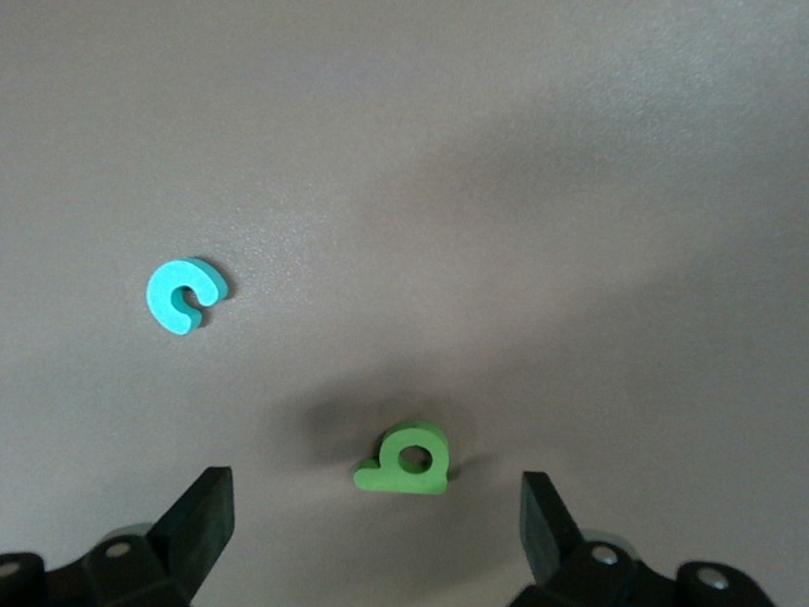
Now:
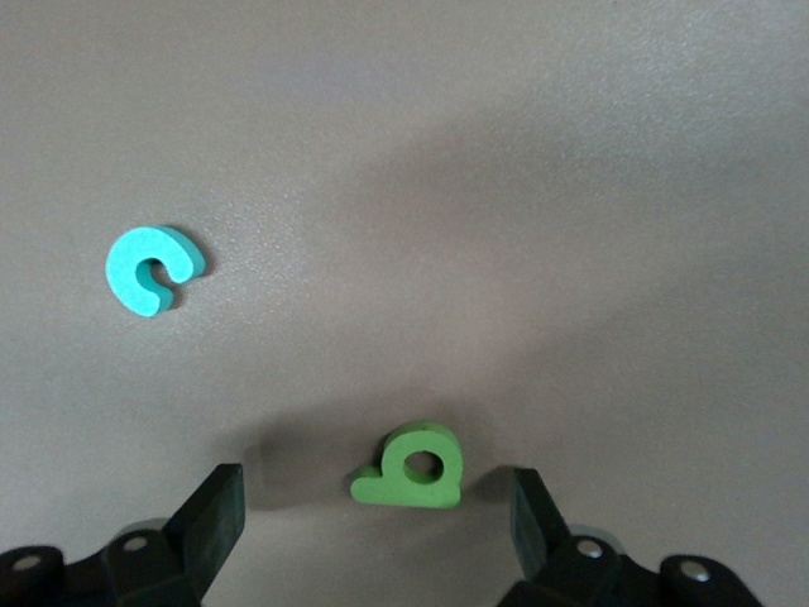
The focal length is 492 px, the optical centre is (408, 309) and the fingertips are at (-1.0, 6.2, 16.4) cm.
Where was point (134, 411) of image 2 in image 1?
[171, 413]
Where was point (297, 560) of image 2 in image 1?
[310, 538]
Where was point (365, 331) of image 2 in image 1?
[365, 343]
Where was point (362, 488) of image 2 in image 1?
[363, 477]
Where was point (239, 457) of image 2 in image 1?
[257, 452]
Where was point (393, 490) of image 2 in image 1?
[390, 478]
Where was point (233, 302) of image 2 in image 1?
[251, 321]
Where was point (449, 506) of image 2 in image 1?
[438, 492]
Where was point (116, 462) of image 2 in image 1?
[157, 456]
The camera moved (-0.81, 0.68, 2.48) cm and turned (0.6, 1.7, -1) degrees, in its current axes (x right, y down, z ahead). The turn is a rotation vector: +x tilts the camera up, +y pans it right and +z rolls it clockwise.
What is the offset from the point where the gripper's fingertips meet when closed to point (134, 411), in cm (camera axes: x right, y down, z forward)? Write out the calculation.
Same point in image 1: (171, 413)
Lens distortion: small
Without the rotation = (171, 413) rotated by (-0.6, -1.7, 1) degrees = (150, 416)
Disparity in x = 150 - 134 = 16 px
Pixels from centre = 150 - 408 = -258 px
Depth = (focal length * move right - pixels from centre * move ahead) / disparity = (492 * (-0.81) - (-258) * 2.48) / 16 = (-398.52 - (-639.84)) / 16 = 241.32 / 16 = 15.1 cm
Right of the camera = (x - centre x) * depth / focal length = (134 - 408) * 15.1 / 492 = -8.4 cm
Down from the camera = (y - centre y) * depth / focal length = (411 - 309) * 15.1 / 492 = 3.1 cm
Offset = (right, down, depth) - fingertips = (-8.4, 3.1, 15.1) - (-1.0, 6.2, 16.4) = (-7.4, -3.1, -1.3) cm
Is that point where the fingertips would close? no
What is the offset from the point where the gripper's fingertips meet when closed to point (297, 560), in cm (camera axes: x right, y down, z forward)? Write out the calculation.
Same point in image 1: (310, 538)
Lens distortion: small
Without the rotation = (310, 538) rotated by (-0.6, -1.7, 1) degrees = (290, 544)
Disparity in y = 544 - 560 = -16 px
Pixels from centre = 544 - 309 = 235 px
Depth = (focal length * move down - pixels from centre * move ahead) / disparity = (492 * 0.68 - 235 * 2.48) / (-16) = (334.56 - 582.8) / (-16) = -248.24 / (-16) = 15.5 cm
Right of the camera = (x - centre x) * depth / focal length = (297 - 408) * 15.5 / 492 = -3.5 cm
Down from the camera = (y - centre y) * depth / focal length = (560 - 309) * 15.5 / 492 = 7.9 cm
Offset = (right, down, depth) - fingertips = (-3.5, 7.9, 15.5) - (-1.0, 6.2, 16.4) = (-2.5, 1.7, -0.9) cm
Is that point where the fingertips would close? maybe
